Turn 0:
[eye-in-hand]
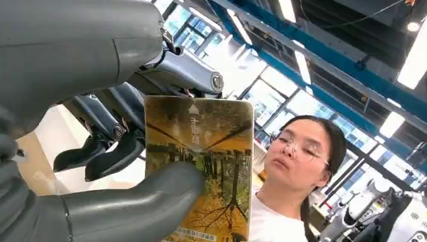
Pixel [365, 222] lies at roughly 1.64m from the camera.
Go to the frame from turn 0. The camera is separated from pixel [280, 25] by 4.31m.
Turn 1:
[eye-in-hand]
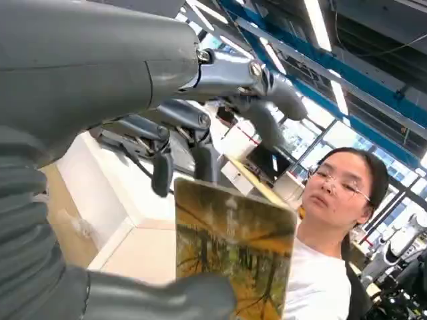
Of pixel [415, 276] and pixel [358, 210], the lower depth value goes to pixel [358, 210].
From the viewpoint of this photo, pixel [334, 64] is 4.00m away.
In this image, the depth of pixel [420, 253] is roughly 1.50m.
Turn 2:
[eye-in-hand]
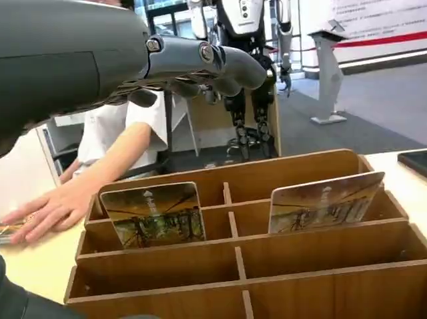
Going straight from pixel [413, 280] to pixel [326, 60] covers 3.17m.
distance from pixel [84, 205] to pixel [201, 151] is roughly 2.42m
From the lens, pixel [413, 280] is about 0.16m away.
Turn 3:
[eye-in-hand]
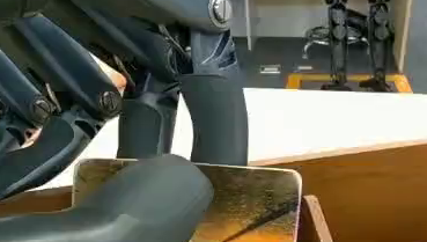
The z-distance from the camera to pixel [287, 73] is 2.39m.
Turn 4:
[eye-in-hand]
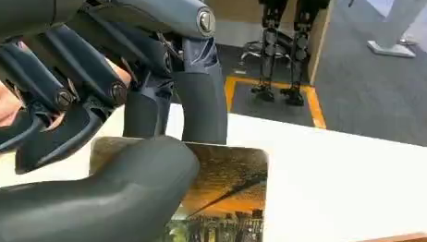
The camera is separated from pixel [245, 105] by 2.10m.
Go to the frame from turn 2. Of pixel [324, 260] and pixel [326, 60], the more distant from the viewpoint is pixel [326, 60].
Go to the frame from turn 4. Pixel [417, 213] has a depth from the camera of 0.42m.
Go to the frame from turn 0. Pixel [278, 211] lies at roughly 0.73m from the camera.
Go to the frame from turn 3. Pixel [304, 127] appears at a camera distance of 0.45m.
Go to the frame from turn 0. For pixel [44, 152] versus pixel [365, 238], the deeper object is pixel [365, 238].
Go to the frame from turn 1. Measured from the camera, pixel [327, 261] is 0.67m away.
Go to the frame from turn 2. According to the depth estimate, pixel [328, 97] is 3.09m from the camera.
